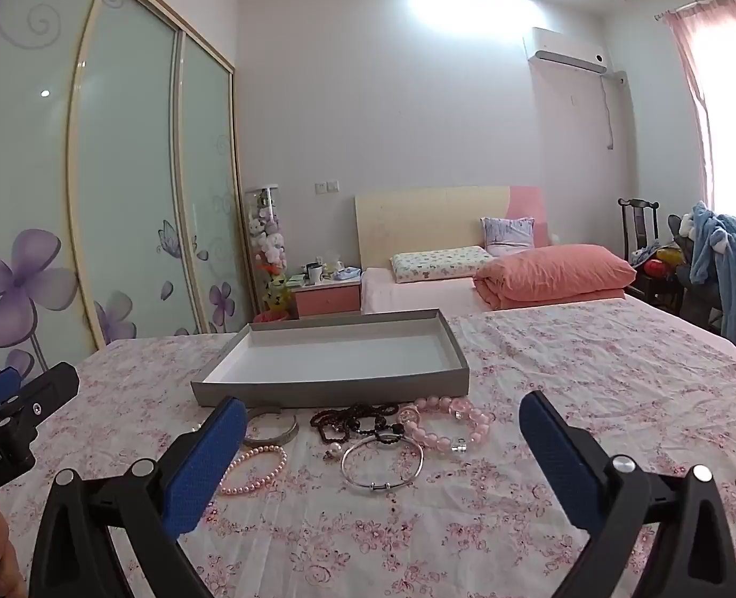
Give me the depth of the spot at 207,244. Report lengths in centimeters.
181.3 cm

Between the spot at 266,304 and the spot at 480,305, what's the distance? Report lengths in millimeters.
1538 mm

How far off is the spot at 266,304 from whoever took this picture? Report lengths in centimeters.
235.2 cm

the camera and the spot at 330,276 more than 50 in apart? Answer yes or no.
yes

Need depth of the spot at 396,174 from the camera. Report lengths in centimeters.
231.6 cm

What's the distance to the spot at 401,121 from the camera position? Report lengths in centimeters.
220.4 cm

